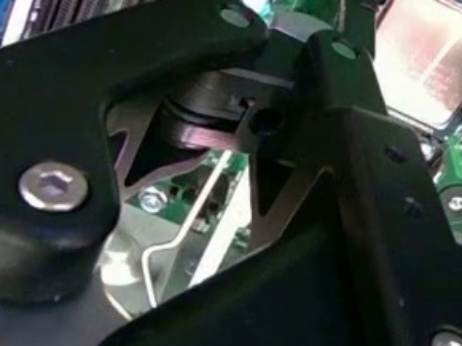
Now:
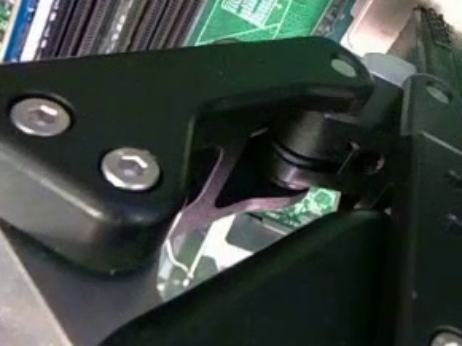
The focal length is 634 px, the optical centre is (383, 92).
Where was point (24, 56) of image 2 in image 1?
out of view
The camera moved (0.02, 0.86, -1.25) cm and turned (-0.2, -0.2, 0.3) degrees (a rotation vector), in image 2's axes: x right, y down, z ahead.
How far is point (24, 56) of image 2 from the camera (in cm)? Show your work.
In image 1: out of view, so can't triangulate
Depth ~ 15.1 cm
